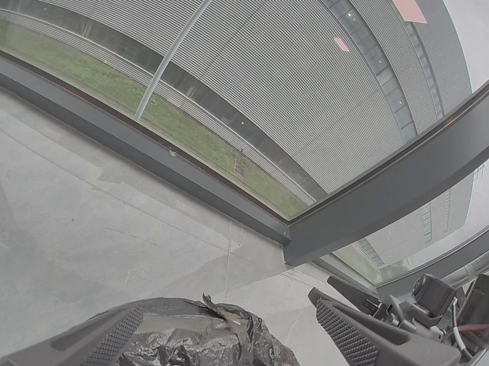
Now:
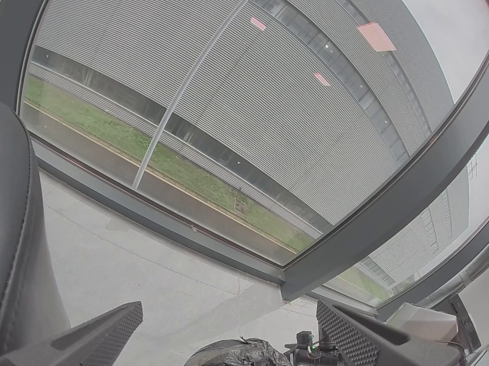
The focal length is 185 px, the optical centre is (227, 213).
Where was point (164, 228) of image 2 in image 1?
[127, 144]
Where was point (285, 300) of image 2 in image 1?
[288, 265]
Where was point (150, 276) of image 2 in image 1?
[93, 208]
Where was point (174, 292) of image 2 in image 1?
[127, 236]
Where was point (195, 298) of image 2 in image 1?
[161, 248]
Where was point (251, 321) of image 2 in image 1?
[243, 288]
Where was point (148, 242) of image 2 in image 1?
[101, 162]
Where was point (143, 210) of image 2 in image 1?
[101, 119]
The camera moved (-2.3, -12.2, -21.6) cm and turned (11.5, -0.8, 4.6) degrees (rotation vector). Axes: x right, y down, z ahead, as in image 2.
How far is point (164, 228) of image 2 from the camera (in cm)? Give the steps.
Match in image 1: (127, 144)
Lens distortion: too large to triangulate
Depth ≈ 65.5 cm
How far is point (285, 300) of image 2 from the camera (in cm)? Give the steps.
Match in image 1: (288, 265)
Lens distortion: too large to triangulate
Depth ≈ 83.7 cm
